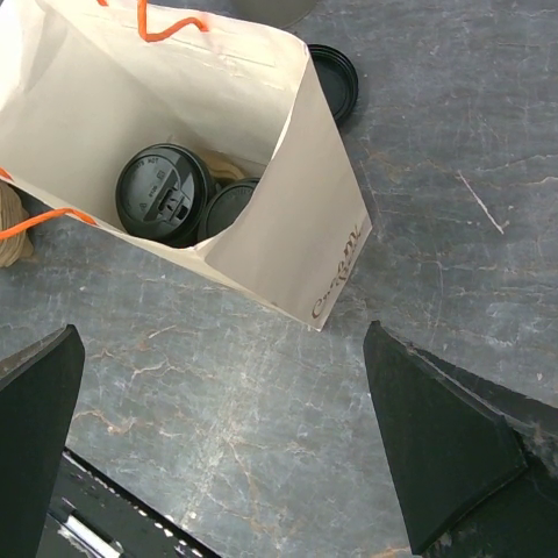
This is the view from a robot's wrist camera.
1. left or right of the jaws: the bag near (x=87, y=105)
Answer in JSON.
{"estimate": "left"}
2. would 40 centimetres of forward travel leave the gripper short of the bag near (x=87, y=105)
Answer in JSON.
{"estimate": false}
